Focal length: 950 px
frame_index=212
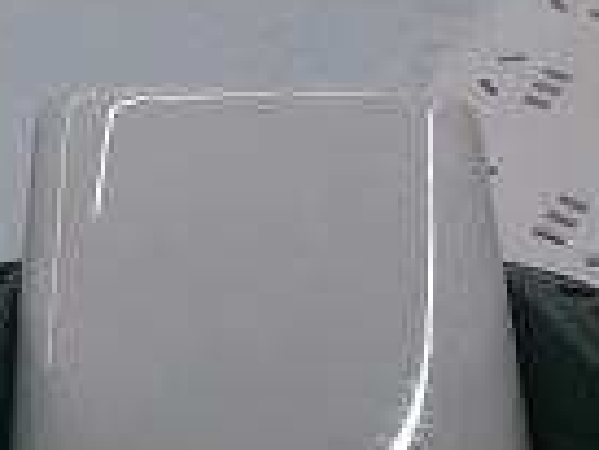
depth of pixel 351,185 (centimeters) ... 10.4
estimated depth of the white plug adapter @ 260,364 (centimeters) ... 9.3
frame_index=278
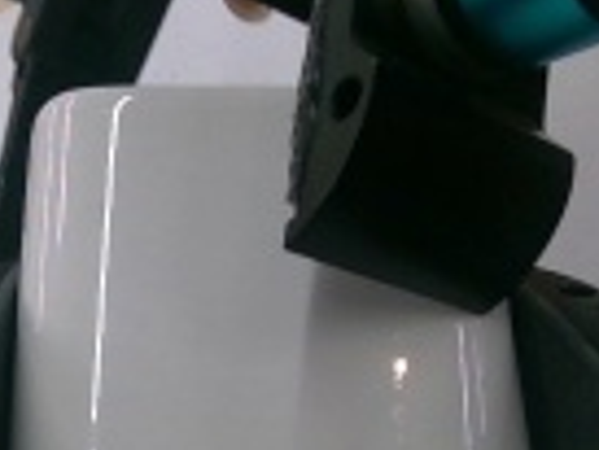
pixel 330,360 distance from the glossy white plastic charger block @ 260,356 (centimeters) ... 0.7
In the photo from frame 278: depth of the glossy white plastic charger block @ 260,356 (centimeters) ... 9.1
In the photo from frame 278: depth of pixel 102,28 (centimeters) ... 15.9
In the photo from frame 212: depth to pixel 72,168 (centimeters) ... 10.3
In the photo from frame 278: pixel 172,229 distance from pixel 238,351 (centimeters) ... 1.5
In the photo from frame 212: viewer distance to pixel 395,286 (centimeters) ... 9.9
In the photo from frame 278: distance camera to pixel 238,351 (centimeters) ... 9.1
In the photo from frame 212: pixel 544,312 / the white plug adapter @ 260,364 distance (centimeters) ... 2.8
